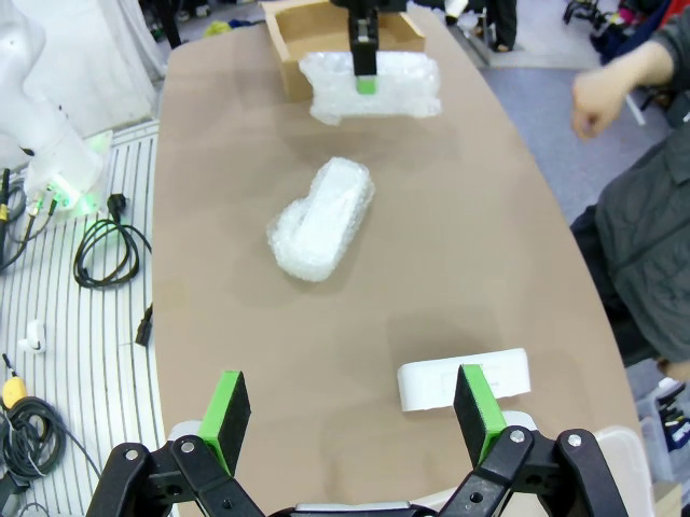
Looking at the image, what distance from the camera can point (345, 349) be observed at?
0.454 meters

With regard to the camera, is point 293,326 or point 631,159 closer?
point 293,326

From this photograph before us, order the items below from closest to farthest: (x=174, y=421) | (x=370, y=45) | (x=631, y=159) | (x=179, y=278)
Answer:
(x=370, y=45) → (x=174, y=421) → (x=179, y=278) → (x=631, y=159)

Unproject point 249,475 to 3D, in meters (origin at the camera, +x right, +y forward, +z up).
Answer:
(-0.108, 0.393, -0.236)

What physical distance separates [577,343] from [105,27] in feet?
6.217

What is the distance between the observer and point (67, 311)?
2.024 feet

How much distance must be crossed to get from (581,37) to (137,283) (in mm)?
3312

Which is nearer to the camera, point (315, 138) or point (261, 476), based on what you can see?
point (261, 476)

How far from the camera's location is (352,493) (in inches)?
15.14

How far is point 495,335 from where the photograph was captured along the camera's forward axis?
1.498 ft

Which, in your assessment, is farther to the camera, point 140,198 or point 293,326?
point 140,198

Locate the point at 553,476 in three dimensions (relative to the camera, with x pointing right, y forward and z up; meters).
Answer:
(0.055, 0.084, -0.056)

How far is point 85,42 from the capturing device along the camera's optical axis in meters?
1.247

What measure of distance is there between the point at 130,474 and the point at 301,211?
380 millimetres

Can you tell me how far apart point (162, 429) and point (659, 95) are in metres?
3.269

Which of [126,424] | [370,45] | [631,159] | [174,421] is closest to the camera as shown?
[370,45]

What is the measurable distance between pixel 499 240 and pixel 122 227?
0.643m

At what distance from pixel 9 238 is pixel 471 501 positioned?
1038 mm

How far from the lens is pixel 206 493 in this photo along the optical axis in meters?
0.077

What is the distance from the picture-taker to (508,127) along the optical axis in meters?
0.601

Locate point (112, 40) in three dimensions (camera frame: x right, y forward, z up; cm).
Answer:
(-101.4, 130.4, 98.9)

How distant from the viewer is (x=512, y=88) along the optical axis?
1.966 metres

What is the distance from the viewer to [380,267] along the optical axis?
1.632 ft
